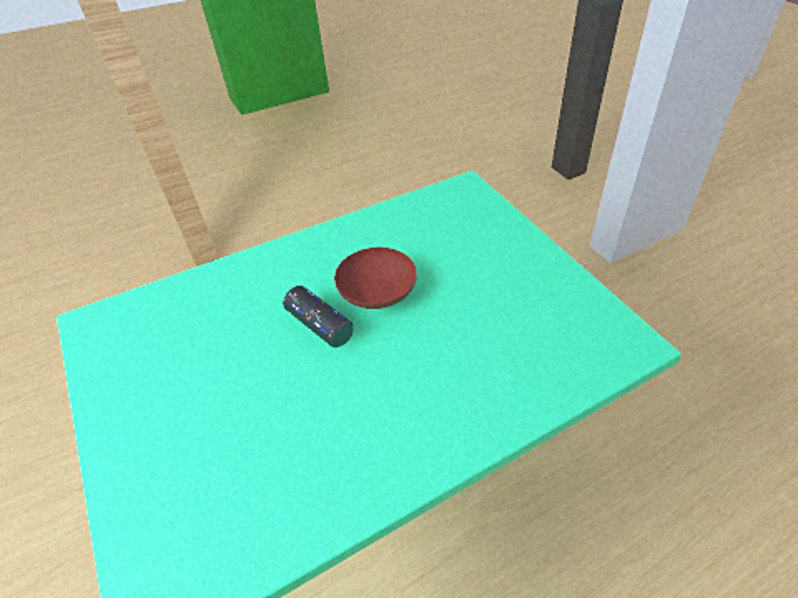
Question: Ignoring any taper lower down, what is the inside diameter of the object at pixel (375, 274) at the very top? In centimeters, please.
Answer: about 15 centimetres

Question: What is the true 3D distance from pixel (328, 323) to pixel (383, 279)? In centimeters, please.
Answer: about 18 centimetres

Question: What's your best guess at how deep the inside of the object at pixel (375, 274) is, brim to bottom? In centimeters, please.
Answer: about 4 centimetres

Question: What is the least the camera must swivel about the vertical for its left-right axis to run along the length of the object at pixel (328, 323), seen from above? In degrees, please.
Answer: about 45 degrees

